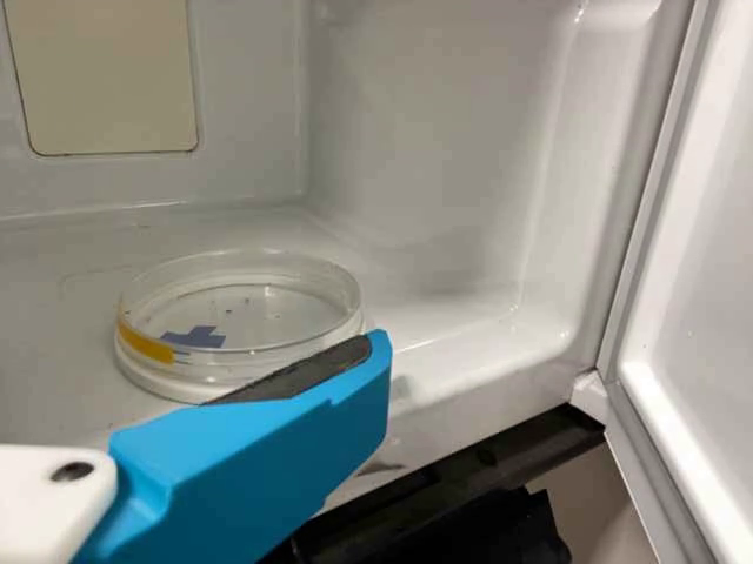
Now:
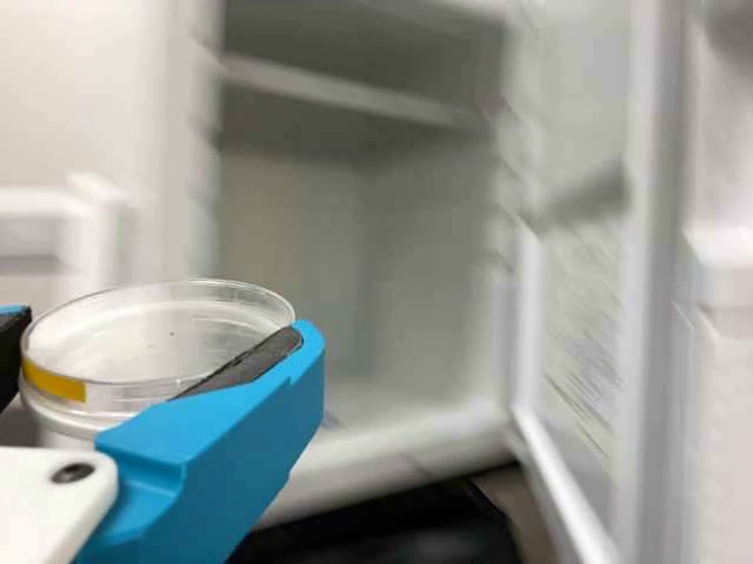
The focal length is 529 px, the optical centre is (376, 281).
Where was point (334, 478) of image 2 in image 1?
out of view
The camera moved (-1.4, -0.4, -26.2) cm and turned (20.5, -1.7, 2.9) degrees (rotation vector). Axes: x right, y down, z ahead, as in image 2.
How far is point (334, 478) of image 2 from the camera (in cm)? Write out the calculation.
In image 1: out of view, so can't triangulate
Depth by eye ≈ 34.0 cm
